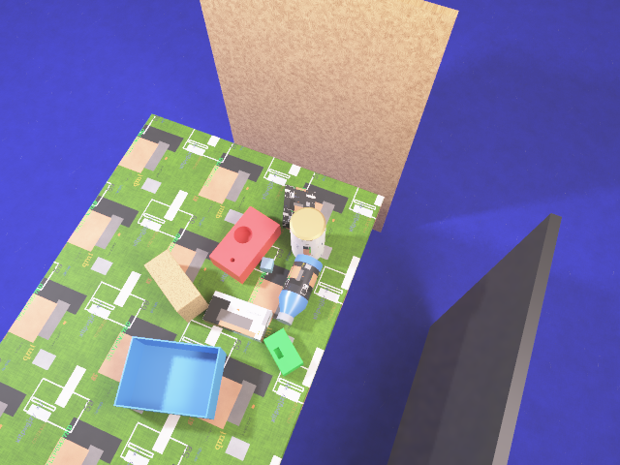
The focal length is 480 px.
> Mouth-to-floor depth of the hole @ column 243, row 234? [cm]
2.5 cm
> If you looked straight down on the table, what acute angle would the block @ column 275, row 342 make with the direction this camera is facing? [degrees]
32°
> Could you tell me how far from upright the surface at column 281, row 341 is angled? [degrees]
90°
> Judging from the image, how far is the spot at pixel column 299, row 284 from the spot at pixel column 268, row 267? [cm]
8.1 cm
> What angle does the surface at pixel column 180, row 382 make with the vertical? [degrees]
90°
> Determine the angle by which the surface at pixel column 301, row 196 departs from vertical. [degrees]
66°
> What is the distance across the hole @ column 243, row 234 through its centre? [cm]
3.7 cm
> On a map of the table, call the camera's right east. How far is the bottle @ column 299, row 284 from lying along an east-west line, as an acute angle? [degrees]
68°
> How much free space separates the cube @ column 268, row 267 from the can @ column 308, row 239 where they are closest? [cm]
4.1 cm
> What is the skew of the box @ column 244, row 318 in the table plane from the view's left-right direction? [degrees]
20°
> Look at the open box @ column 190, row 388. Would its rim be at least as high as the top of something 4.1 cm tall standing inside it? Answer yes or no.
yes
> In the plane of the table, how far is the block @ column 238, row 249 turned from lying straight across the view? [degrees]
56°
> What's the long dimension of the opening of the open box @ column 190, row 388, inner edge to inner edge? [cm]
15.1 cm
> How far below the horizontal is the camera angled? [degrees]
67°
